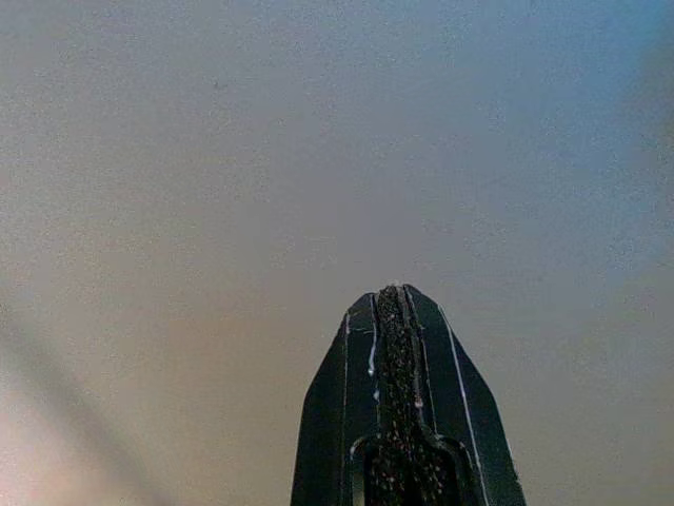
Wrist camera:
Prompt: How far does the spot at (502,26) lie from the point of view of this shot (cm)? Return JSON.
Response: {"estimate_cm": 18}

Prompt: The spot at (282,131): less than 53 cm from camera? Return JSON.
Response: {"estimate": true}

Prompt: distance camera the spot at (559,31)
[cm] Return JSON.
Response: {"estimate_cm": 18}

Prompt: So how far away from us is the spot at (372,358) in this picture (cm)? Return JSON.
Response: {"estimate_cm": 8}

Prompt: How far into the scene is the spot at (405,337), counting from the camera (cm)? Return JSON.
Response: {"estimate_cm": 8}

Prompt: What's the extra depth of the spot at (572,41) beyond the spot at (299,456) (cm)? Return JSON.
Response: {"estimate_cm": 11}

